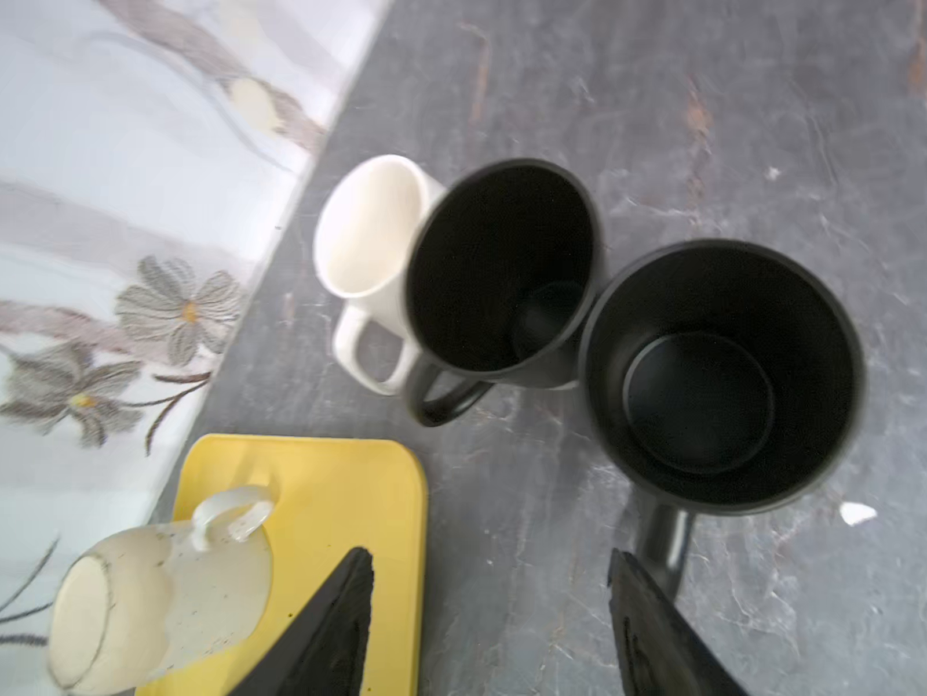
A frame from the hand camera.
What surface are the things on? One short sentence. They are on a worn, scratched grey surface.
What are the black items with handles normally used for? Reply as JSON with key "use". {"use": "drinking hot beverages"}
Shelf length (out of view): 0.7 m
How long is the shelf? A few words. 0.7 m long
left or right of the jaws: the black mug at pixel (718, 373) right
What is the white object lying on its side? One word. Mug
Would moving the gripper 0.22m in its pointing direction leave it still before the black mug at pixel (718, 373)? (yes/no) no
